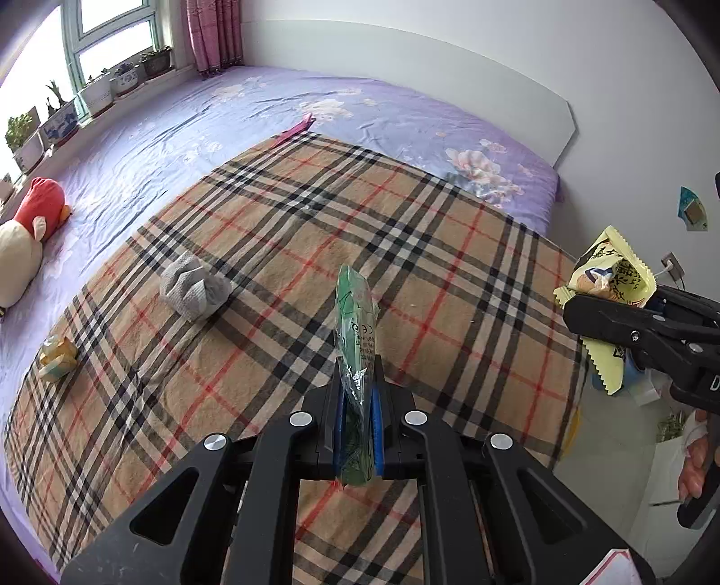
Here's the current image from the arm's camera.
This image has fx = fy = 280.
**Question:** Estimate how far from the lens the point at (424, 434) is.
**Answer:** approximately 70 mm

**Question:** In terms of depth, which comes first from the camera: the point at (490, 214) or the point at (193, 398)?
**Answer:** the point at (193, 398)

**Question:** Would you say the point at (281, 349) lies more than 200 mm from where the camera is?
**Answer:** no

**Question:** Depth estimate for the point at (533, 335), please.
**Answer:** approximately 160 mm

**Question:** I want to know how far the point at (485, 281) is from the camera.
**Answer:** approximately 181 mm

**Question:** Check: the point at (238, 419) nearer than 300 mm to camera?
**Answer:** yes

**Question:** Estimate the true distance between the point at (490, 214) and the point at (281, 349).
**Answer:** approximately 203 mm

